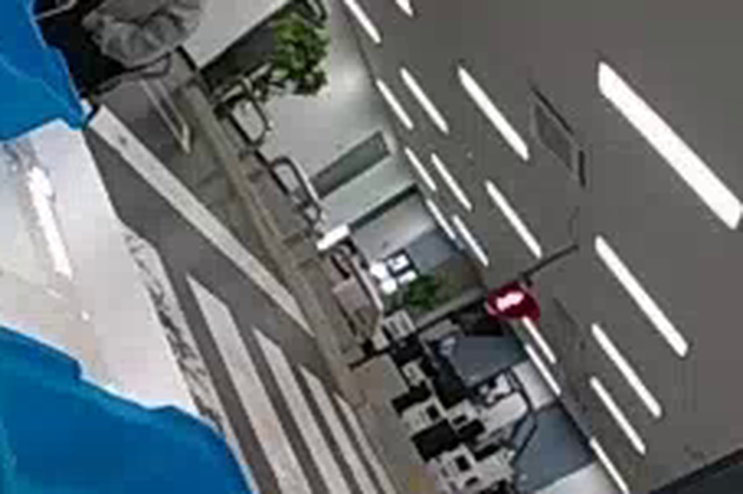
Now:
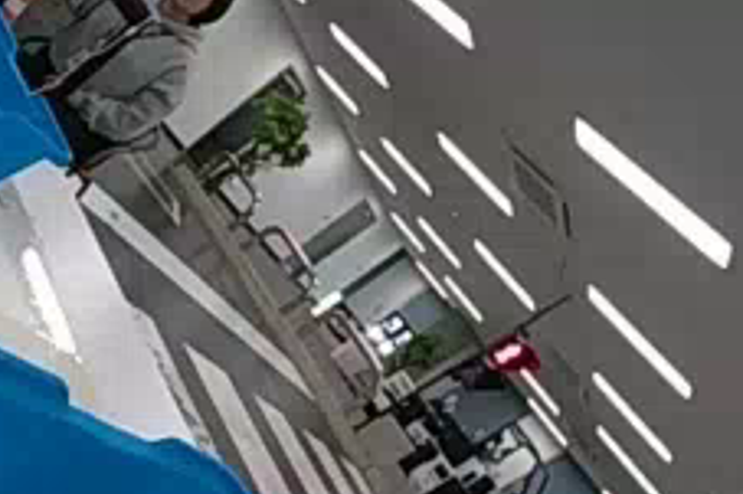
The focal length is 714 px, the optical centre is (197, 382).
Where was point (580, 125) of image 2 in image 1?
[605, 72]
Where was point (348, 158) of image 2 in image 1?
[366, 87]
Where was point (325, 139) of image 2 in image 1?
[343, 65]
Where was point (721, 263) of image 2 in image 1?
[732, 224]
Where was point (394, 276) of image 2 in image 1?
[403, 213]
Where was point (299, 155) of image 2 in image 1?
[315, 83]
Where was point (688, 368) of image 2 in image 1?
[686, 325]
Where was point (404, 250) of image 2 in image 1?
[415, 186]
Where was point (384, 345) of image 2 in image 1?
[387, 283]
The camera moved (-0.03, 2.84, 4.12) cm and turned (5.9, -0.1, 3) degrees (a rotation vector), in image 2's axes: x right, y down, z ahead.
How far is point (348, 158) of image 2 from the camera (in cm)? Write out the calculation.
Same point in image 1: (366, 87)
Lens distortion: small
Corrected for the turn = (366, 87) rotated by (-5.9, 0.1, -3) degrees = (348, 162)
Disparity in y = 162 - 158 = 4 px, too small to triangulate
Depth by eye ≈ 742.6 cm
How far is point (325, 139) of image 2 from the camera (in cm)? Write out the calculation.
Same point in image 1: (343, 65)
Lens distortion: small
Corrected for the turn = (343, 65) rotated by (-5.9, 0.1, -3) degrees = (324, 143)
Disparity in y = 143 - 139 = 4 px, too small to triangulate
Depth by eye ≈ 737.2 cm
